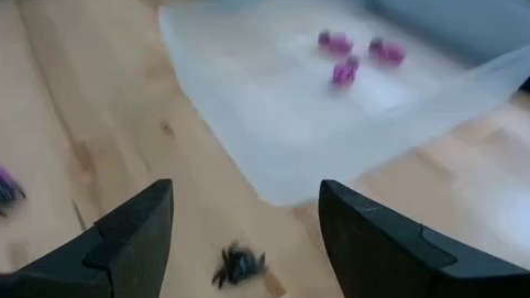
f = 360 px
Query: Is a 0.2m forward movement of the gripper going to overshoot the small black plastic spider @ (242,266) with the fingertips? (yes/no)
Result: Yes
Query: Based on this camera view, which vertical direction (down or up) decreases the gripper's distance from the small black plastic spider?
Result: down
